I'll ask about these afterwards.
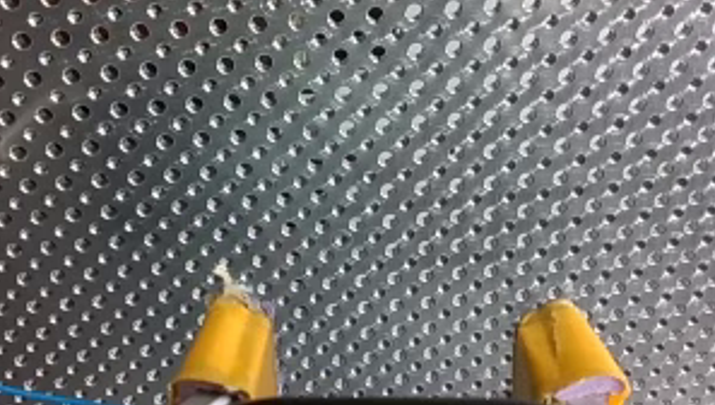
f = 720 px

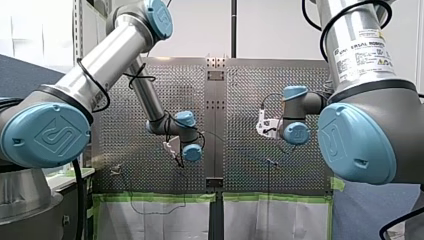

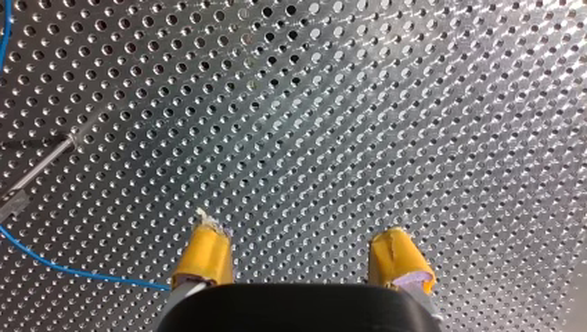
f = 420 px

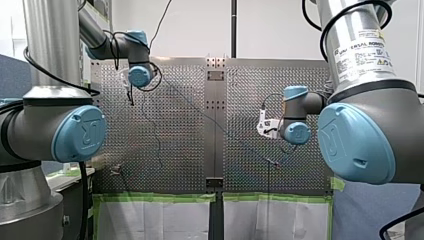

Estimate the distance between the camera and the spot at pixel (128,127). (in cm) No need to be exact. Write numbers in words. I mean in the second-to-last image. Thirty-nine centimetres.
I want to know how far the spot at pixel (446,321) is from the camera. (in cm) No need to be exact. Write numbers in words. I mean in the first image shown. Forty-six centimetres.
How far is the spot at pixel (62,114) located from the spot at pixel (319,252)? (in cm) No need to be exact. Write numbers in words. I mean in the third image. Twenty-nine centimetres.
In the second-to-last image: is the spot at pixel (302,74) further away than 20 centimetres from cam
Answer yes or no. Yes.
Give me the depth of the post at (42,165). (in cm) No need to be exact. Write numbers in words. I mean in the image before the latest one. Thirty-five centimetres.
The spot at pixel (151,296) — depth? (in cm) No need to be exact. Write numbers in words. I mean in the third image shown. Forty-nine centimetres.
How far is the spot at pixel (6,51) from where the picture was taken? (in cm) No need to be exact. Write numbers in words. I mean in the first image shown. Thirty-eight centimetres.
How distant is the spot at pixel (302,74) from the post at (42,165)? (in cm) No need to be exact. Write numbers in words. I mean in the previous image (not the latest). Twenty-three centimetres.
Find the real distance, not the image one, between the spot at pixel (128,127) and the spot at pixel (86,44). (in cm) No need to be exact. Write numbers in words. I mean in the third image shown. Eight centimetres.
